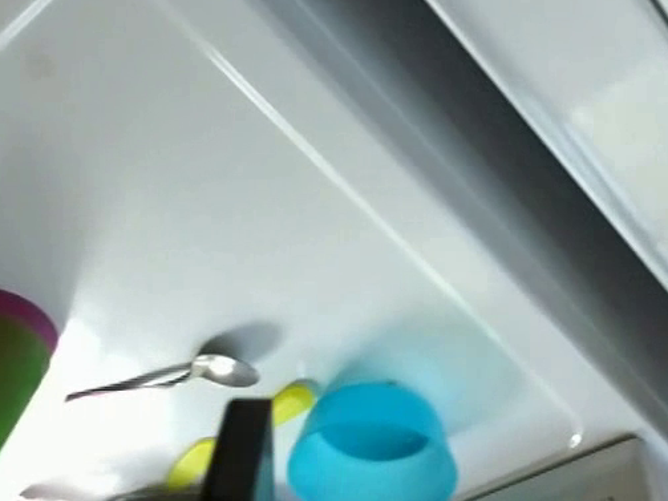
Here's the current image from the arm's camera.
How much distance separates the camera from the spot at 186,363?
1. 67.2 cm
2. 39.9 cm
1
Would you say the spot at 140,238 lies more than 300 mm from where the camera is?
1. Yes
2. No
1
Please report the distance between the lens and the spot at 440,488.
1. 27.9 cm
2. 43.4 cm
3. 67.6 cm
3
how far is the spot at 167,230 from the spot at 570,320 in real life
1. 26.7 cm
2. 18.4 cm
1
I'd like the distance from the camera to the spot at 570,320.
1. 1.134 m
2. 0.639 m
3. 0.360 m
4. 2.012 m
2
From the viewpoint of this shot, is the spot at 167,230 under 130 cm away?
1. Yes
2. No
1
